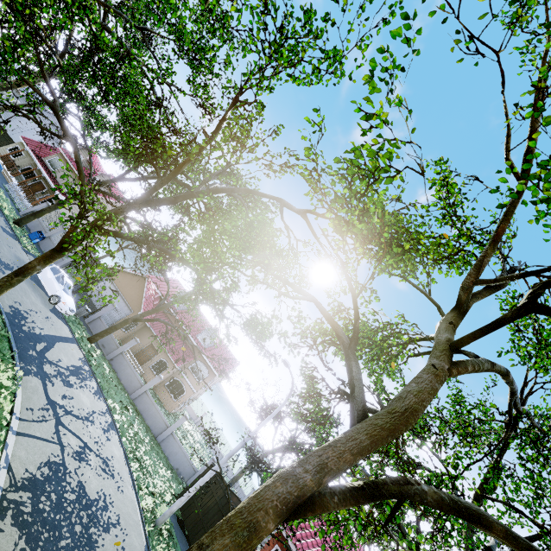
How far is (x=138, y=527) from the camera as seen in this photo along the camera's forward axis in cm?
1087

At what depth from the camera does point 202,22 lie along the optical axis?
45.8 feet

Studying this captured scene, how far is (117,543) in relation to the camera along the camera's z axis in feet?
13.9

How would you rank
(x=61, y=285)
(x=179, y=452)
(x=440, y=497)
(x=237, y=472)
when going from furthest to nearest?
(x=237, y=472)
(x=179, y=452)
(x=61, y=285)
(x=440, y=497)

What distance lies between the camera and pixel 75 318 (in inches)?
817

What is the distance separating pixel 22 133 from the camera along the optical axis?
140 feet

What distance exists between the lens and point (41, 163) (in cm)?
3138

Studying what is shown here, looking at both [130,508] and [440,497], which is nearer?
[440,497]

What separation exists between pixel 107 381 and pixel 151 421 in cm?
486

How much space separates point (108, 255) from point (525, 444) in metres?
51.8

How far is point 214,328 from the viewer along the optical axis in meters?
34.1

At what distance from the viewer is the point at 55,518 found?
7393 millimetres

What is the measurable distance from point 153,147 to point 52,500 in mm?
13573

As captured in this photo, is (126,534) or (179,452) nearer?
(126,534)

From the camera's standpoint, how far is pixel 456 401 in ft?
38.6

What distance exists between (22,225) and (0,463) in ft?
73.6

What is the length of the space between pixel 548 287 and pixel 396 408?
11.0ft

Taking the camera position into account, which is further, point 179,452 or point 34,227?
point 34,227

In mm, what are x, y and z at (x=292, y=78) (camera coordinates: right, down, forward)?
(440, -5140, 7205)

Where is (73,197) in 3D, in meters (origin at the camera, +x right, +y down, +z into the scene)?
(-5.53, -2.14, 7.58)

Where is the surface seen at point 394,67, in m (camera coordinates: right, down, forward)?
(1.50, -2.62, 3.50)

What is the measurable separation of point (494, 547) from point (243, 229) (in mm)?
14799

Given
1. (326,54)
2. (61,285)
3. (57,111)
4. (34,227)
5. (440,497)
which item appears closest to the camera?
(440,497)
